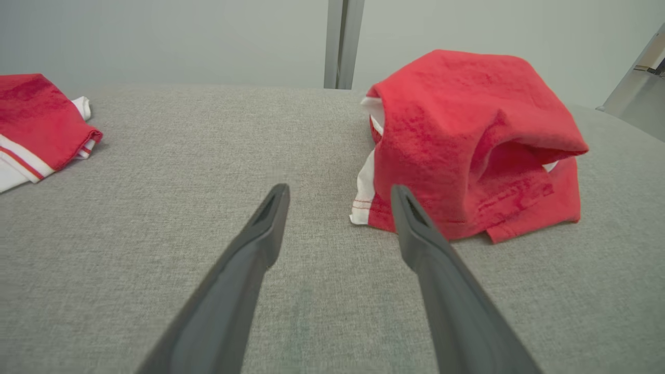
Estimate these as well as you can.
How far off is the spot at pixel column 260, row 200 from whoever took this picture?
The depth is 19.6cm.
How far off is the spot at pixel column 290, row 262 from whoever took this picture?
The depth is 16.3cm.
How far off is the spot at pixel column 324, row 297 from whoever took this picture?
The depth is 14.9cm.
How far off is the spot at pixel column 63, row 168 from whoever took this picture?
The depth is 20.3cm.
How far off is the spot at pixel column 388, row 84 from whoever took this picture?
The depth is 14.3cm.
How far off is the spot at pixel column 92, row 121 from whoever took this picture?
The depth is 26.0cm.
